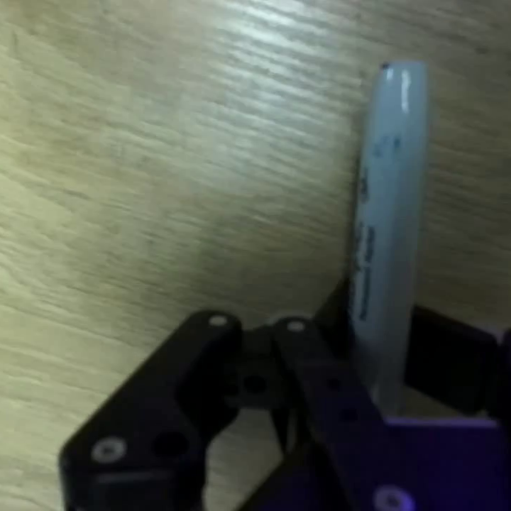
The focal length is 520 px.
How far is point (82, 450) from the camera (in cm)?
8.7
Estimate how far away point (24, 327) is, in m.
0.186
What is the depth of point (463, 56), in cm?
15.9
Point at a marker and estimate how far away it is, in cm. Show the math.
Pixel: (392, 191)
Edge pixels: (352, 233), (418, 239)
Size in the image = sqrt((418 - 352)**2 + (239 - 233)**2) = 66 px
Real size ~ 1.7 cm
Depth = focal length * real size / size in the image = 520 * 1.7 / 66 = 13.4 cm
